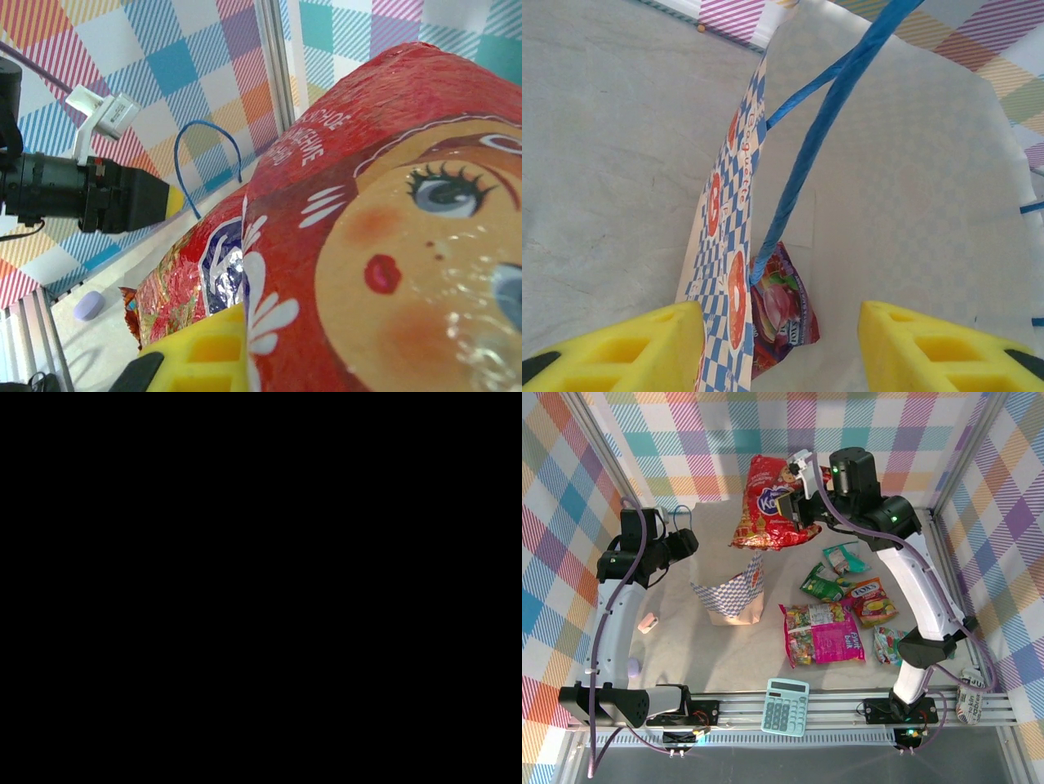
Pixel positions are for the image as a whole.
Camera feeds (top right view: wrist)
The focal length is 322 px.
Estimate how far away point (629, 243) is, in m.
0.364
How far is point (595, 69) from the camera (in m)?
0.411
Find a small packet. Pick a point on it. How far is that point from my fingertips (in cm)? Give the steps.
Where the fingertips would meet: pixel (780, 318), depth ≈ 9.3 cm
Small packet: pixel (779, 315), depth ≈ 36.1 cm
Ahead = object depth − fingertip depth = 36.1 − 9.3 = 26.8 cm
Right of the fingertips ≈ 0.0 cm
Down from the fingertips ≈ 9.8 cm
Total distance = √(ahead² + right² + down²) = √(26.8² + 0.0² + 9.8²) = 28.5 cm
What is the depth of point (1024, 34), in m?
0.453
